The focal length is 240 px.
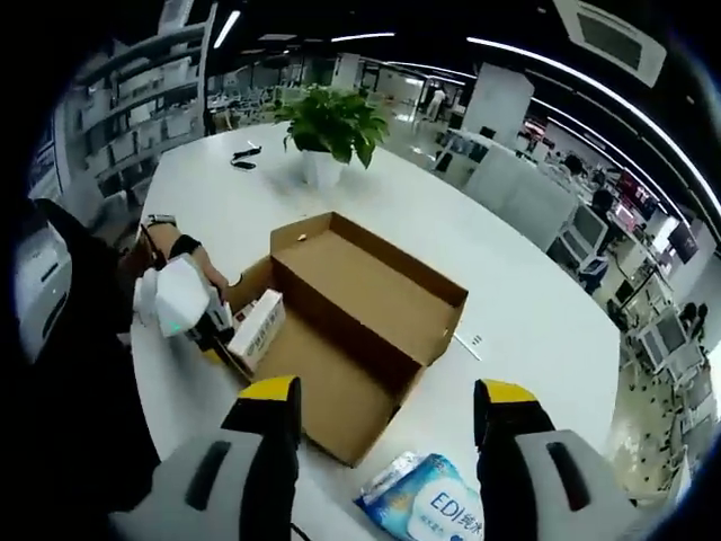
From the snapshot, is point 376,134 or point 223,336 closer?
point 223,336

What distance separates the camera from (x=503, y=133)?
12.695ft

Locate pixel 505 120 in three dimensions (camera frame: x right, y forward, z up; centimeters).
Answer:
(268.3, 366.8, 326.0)

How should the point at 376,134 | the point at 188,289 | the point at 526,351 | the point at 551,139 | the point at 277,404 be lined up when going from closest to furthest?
the point at 277,404 < the point at 188,289 < the point at 526,351 < the point at 376,134 < the point at 551,139

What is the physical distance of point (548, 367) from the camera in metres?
0.398

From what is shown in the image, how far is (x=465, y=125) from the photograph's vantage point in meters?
4.199

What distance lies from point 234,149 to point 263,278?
39.94 inches

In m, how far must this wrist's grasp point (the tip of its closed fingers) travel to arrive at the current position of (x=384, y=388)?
0.237

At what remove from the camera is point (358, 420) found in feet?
0.956

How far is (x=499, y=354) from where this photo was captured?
1.348 ft

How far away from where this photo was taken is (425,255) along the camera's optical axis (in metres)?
0.574

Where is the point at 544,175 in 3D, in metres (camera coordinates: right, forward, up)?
(0.699, 0.748, 0.417)

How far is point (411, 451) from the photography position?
10.61 inches

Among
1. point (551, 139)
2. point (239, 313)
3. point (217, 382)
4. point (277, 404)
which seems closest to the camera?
point (277, 404)

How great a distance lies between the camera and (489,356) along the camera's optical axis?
403 millimetres

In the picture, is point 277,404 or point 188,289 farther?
point 188,289

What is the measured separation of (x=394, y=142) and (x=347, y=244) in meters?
4.411

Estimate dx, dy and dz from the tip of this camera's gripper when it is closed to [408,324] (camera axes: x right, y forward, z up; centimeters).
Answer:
(3.2, 20.4, -1.5)

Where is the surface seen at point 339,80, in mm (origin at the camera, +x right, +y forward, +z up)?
(-1012, 4670, 5160)

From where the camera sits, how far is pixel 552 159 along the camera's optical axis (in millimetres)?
3587

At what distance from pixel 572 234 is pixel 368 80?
5937mm

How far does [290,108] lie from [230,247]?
446 millimetres

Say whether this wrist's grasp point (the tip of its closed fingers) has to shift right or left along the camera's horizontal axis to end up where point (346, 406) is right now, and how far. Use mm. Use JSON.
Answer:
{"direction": "left", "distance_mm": 56}

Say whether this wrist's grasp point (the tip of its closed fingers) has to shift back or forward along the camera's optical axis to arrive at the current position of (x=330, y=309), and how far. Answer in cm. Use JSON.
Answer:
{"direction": "forward", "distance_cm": 20.0}

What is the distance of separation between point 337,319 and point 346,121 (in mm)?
541

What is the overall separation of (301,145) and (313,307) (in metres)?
0.523
